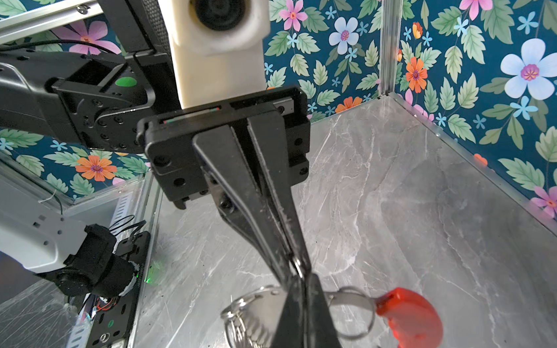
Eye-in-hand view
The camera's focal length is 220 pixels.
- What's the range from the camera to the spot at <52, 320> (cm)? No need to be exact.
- 50 centimetres.
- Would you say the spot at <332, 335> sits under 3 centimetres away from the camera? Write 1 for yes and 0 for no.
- 0
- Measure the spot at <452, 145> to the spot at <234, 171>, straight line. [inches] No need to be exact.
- 23 inches.
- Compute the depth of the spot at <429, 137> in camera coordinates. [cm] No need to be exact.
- 50 centimetres.
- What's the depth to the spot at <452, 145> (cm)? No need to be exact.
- 48 centimetres.
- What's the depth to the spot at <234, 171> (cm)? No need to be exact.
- 11 centimetres.
